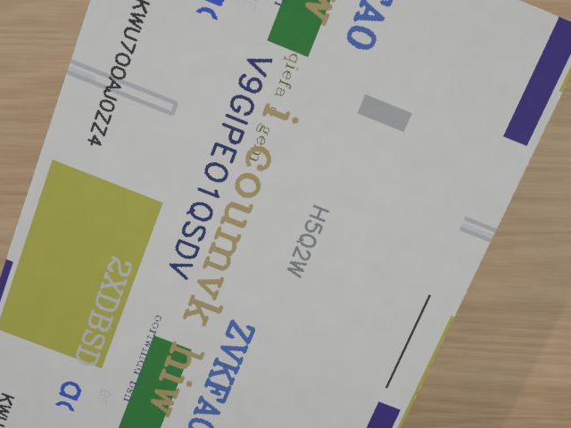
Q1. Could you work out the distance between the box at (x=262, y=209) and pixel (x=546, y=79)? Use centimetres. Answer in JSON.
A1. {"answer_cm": 11.8}

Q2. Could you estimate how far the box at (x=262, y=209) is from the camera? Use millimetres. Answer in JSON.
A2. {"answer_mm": 222}

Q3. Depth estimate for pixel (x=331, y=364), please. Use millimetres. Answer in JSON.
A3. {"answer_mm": 234}

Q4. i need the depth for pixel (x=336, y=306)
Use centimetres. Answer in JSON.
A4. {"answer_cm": 23.0}

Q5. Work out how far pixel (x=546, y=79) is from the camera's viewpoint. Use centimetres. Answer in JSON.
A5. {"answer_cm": 21.7}

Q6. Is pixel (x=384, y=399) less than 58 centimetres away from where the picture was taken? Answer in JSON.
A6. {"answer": true}

